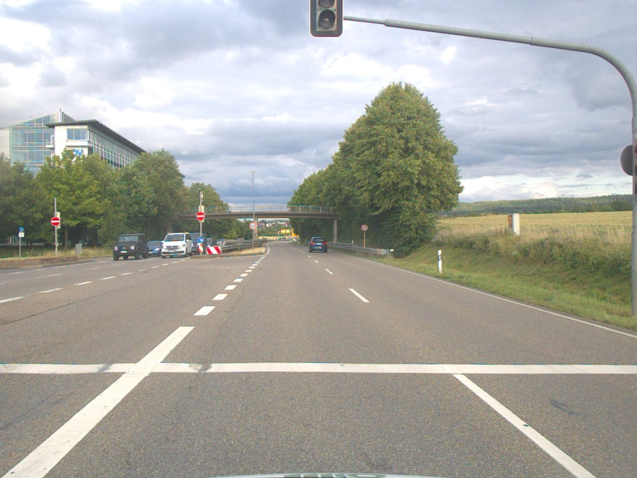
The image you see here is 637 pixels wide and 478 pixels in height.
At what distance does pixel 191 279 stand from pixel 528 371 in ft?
55.1

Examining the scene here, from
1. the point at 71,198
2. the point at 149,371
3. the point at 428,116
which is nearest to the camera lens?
the point at 149,371

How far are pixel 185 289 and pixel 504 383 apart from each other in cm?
1287

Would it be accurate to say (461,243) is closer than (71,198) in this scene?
Yes

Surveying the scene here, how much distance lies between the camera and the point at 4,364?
7616mm

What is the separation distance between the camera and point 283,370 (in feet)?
24.1

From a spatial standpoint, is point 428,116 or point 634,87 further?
point 428,116

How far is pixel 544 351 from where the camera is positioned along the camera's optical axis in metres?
8.84

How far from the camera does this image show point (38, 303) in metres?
14.8

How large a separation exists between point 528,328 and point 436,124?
45.7 meters

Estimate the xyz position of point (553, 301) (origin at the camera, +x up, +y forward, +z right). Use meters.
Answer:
(-1.40, 15.35, 5.55)

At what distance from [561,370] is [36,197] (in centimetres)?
6107

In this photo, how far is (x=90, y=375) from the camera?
278 inches

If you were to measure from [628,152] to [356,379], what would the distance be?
362 inches

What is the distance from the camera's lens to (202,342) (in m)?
9.19

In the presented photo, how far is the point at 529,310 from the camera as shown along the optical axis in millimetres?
13768

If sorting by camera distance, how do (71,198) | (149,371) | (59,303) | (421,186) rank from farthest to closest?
(71,198), (421,186), (59,303), (149,371)

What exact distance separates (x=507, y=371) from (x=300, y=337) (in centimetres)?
331

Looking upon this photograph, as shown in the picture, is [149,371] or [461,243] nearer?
[149,371]

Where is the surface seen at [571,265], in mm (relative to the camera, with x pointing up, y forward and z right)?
(-912, 23666, 9189)

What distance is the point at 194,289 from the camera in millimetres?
18463

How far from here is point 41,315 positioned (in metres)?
12.4

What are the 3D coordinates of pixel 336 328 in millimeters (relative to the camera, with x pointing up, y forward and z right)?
(-1434, 10881, 299)
